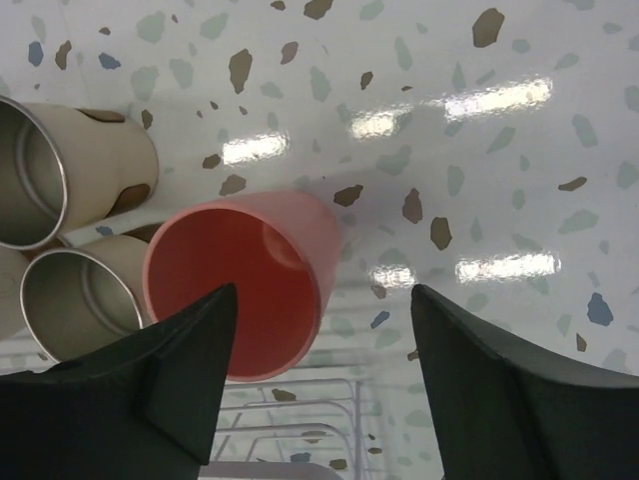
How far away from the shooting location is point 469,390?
0.287 ft

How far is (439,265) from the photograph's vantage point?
243mm

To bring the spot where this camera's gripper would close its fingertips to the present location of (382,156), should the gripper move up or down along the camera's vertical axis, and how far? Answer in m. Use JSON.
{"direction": "up", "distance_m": 0.071}

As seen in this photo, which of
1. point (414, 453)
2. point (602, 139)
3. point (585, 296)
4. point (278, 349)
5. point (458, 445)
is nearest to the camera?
point (458, 445)

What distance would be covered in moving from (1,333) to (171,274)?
0.162m

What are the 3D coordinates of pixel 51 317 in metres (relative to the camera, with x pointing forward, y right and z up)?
(0.229, -0.162, -0.042)

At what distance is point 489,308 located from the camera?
9.60 inches

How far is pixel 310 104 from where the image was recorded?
0.233 meters

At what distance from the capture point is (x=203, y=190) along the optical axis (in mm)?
264

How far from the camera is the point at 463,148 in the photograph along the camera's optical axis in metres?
0.222

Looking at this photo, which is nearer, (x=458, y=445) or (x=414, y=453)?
(x=458, y=445)

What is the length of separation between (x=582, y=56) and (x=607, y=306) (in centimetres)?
14.0

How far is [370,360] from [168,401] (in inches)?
8.01

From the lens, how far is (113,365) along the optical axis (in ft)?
0.241

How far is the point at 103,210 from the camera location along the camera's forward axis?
22.6 cm

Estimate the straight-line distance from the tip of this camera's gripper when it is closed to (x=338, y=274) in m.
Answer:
0.110

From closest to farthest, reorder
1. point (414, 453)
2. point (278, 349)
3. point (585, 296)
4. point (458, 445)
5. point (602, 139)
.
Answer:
point (458, 445)
point (278, 349)
point (602, 139)
point (585, 296)
point (414, 453)

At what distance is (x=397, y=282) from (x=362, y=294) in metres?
0.025

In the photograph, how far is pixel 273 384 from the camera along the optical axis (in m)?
0.296

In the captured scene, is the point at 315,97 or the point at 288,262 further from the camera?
the point at 288,262

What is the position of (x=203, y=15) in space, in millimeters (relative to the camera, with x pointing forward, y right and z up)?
(232, -74, 138)

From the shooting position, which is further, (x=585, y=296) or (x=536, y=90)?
(x=585, y=296)

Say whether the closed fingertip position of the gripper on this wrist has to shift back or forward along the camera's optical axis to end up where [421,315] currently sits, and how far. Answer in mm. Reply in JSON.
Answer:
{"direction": "back", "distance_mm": 18}

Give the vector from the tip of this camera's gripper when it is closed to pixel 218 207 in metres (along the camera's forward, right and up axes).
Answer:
(-0.001, -0.040, 0.032)

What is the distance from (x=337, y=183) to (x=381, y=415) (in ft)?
0.553

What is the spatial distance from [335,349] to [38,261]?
185 mm

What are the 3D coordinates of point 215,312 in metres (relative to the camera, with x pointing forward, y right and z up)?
(0.120, -0.034, -0.020)
